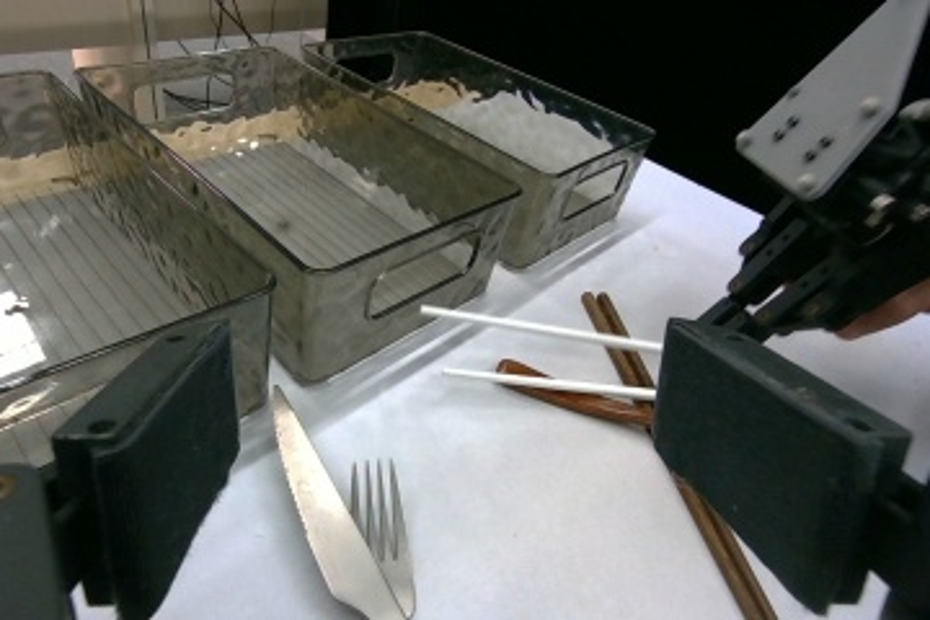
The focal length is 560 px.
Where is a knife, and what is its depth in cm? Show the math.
Location: (360, 587)
Opposite edges: (304, 520), (343, 500)
Size in the image = √((343 − 304)² + (520 − 500)²) = 44 px
Real size ≈ 1.7 cm
Depth = focal length × real size / size in the image = 560 × 1.7 / 44 = 21.6 cm
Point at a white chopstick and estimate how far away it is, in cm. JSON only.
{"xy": [613, 342], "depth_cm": 33.5}
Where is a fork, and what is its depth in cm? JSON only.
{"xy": [386, 533], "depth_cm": 23.7}
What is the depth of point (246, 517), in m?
0.233
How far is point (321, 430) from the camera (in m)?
0.272
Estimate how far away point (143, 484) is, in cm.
6.6
